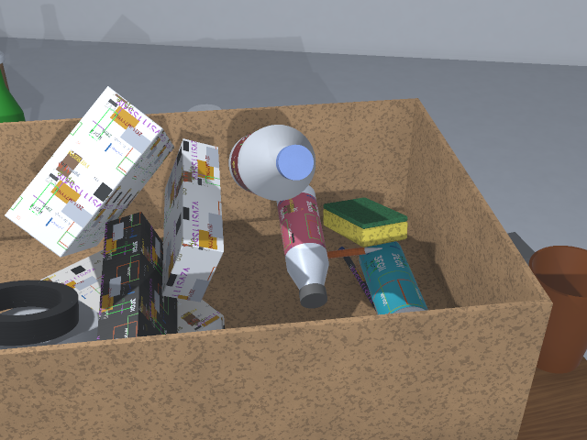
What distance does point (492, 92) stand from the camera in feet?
10.807

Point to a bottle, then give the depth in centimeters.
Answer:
[273,162], 63.5 centimeters

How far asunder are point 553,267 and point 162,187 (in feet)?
1.592

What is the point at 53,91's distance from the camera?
3308 millimetres

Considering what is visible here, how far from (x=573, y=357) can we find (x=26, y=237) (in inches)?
26.91

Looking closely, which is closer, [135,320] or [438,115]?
[135,320]

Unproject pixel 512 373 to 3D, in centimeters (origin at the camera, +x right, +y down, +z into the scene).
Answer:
(19.1, 13.4, 62.8)

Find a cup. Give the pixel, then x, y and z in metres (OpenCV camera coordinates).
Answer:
(566, 310), at (0.263, 0.087, 0.692)

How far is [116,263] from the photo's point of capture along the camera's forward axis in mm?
717

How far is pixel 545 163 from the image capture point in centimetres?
275.0

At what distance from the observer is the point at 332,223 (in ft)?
2.869

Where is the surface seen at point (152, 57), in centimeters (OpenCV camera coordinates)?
(-71.6, -82.7, 365.0)

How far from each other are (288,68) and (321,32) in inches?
11.17

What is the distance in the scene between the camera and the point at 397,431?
65.2 centimetres

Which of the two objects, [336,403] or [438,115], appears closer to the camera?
[336,403]

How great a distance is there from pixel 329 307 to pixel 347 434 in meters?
0.210

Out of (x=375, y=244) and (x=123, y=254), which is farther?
(x=375, y=244)

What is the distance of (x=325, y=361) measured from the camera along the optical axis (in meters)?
0.589

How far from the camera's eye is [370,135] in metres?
0.928
